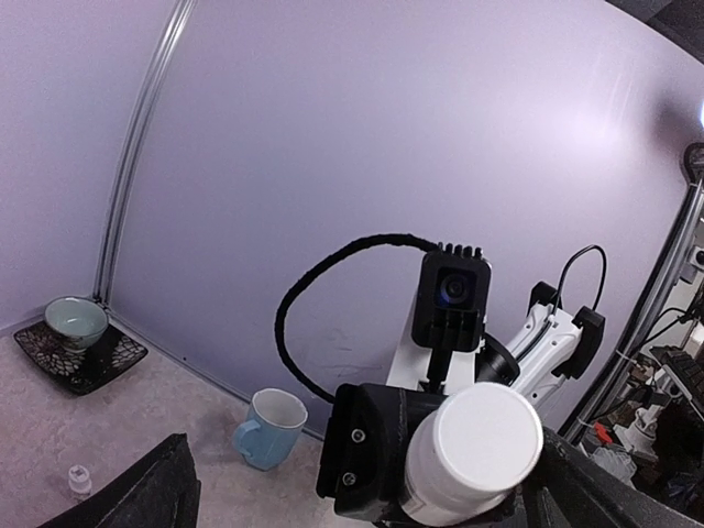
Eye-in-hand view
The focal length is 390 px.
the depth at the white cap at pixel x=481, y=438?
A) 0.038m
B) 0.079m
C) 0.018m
B
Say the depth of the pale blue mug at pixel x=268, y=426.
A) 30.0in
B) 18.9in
B
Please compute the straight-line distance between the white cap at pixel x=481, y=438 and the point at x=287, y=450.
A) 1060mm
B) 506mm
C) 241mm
B
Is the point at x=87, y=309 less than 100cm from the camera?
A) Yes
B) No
A
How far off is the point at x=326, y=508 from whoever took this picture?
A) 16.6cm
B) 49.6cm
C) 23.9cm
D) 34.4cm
B
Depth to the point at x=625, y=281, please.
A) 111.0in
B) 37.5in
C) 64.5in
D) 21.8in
D
